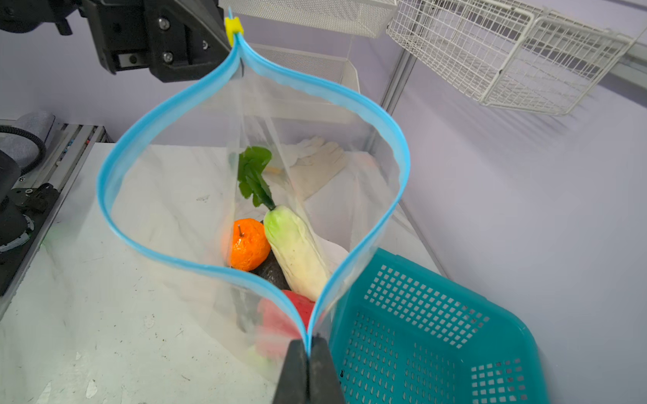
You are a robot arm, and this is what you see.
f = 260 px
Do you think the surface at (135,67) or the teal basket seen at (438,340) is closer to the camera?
the surface at (135,67)
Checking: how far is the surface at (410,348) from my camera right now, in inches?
Approximately 16.7 in.
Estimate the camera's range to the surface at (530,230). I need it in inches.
The surface at (530,230) sits about 16.8 in away.
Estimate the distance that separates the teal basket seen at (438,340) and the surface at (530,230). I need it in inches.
Around 8.5 in, point to point.
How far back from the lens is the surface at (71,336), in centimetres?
Roughly 31.1 cm.
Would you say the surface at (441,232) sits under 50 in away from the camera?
Yes
